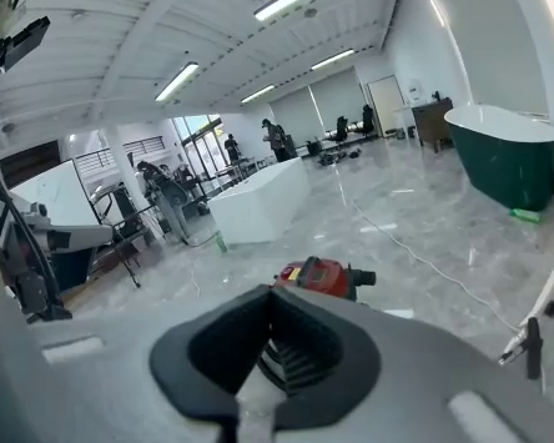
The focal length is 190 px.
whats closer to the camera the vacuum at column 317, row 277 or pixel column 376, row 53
the vacuum at column 317, row 277
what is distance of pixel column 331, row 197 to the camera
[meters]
2.42 meters
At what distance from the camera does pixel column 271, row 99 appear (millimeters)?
5087 millimeters
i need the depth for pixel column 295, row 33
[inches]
105 inches
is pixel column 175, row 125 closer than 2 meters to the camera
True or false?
false
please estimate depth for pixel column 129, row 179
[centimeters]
312 centimeters
